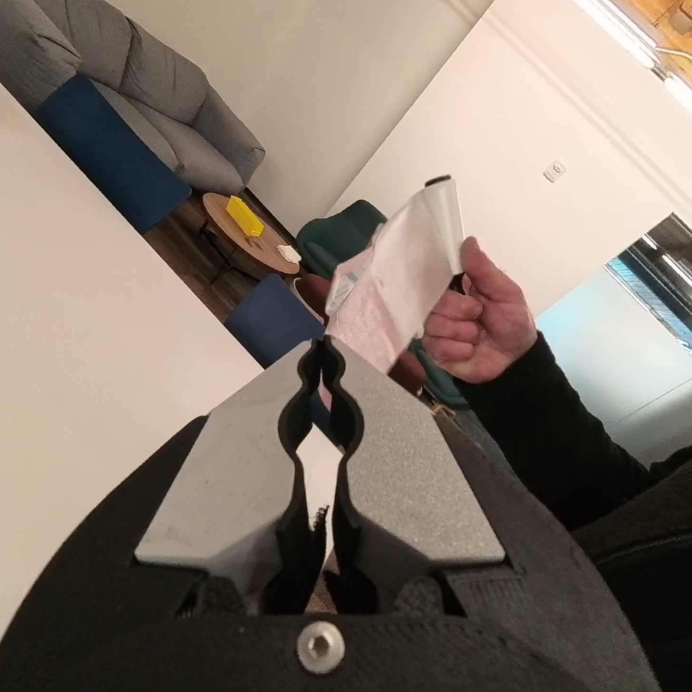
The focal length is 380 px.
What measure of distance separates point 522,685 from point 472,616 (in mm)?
10

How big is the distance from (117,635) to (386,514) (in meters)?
0.045

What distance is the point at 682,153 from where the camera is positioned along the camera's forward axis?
10.225 ft

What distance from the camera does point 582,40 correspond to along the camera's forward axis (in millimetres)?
3209

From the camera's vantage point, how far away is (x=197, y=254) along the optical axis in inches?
108.05

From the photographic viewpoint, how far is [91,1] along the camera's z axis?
2.429 m

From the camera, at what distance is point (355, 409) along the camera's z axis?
96 millimetres

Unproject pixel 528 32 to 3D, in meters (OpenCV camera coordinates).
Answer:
(1.385, -2.374, 3.308)

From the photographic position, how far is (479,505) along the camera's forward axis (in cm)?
7.1

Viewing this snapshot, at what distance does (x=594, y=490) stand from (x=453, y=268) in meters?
0.277

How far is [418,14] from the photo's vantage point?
371.5cm

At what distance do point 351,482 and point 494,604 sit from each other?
0.031 m

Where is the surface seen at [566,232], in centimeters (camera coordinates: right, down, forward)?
(181.8, -90.2, 343.3)

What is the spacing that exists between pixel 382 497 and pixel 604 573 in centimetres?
28.8

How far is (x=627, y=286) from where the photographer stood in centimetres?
341.9

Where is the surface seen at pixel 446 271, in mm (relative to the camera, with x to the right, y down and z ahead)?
(76, -54, 309)

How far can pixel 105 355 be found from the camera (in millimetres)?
644
